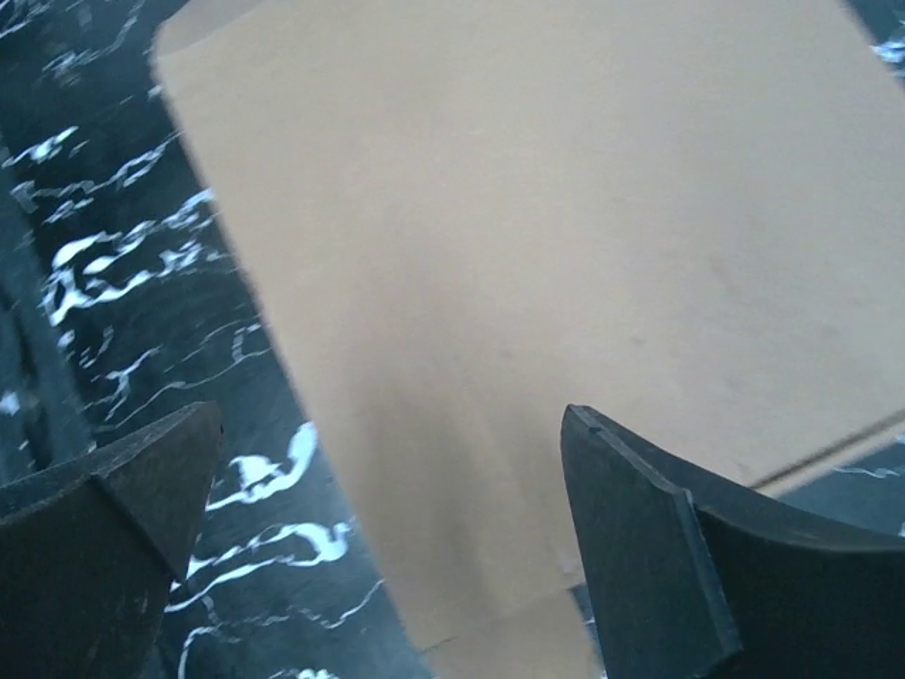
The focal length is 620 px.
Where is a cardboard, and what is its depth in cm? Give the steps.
Position in the image: (627, 208)
Edge pixels: (283, 354), (889, 75)
Span in the image = sqrt((889 - 283)**2 + (354 - 75)**2) = 667 px
Actual span ~ 23.9 cm
Depth = focal length * actual span / span in the image = 620 * 23.9 / 667 = 22.2 cm
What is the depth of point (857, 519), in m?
0.251
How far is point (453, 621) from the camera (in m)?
0.215
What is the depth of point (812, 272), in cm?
20.8
